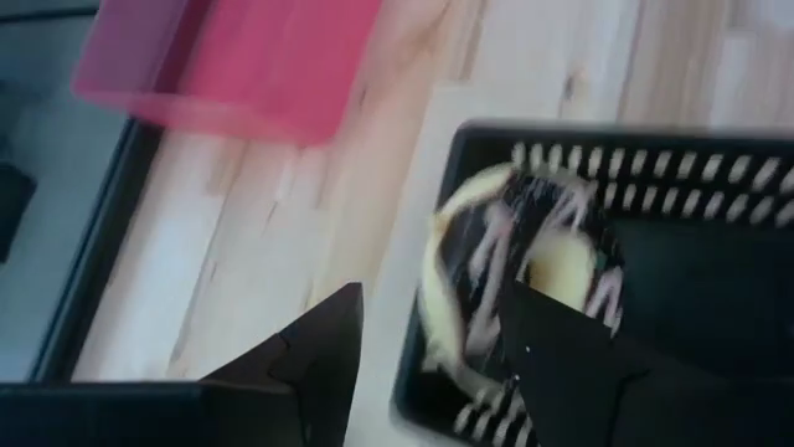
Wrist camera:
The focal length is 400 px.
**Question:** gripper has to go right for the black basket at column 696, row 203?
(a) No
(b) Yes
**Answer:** b

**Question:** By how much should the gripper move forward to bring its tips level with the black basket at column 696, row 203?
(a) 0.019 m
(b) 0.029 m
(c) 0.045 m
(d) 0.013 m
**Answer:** c

